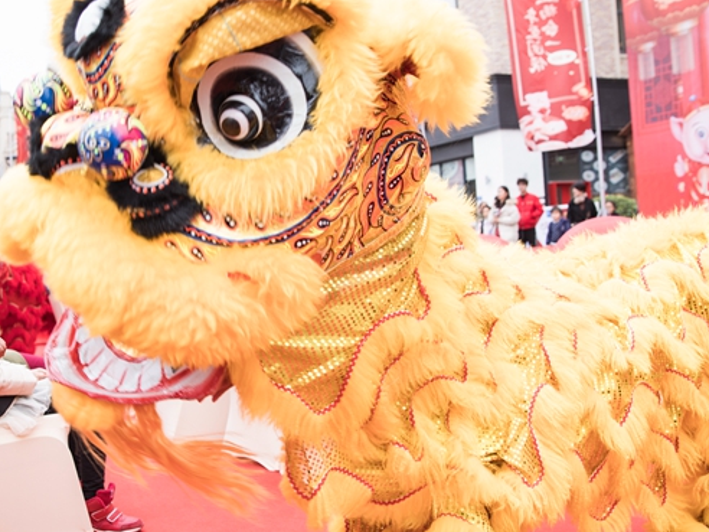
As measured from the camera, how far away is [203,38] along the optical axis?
108 cm

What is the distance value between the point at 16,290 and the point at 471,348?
2.40 m

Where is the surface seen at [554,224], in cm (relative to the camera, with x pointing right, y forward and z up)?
(245, 1041, 52)

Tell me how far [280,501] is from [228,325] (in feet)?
7.31

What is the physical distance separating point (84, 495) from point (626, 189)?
14.5 m

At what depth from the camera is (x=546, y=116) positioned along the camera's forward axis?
9014mm

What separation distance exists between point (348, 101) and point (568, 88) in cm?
816

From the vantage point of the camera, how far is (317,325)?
1254 millimetres

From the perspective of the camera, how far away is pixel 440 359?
138 cm

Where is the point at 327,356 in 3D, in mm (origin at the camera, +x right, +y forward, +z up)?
(-44, 1253, -141)

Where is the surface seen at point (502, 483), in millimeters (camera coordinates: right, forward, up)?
(243, 1390, -365)

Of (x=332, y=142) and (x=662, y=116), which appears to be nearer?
(x=332, y=142)

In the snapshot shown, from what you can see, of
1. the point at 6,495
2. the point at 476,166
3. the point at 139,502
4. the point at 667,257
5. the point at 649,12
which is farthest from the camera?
the point at 476,166

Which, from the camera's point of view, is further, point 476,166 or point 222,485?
point 476,166

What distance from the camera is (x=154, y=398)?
3.97ft

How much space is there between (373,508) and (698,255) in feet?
3.43

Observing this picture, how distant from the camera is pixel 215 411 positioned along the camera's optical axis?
3768 millimetres

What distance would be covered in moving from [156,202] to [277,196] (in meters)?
0.18

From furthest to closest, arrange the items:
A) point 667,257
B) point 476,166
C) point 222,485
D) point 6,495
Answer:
1. point 476,166
2. point 6,495
3. point 667,257
4. point 222,485

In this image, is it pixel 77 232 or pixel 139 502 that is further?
pixel 139 502

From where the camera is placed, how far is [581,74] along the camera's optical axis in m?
8.77

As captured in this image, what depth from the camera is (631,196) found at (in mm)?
15615

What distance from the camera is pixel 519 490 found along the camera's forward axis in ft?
4.59
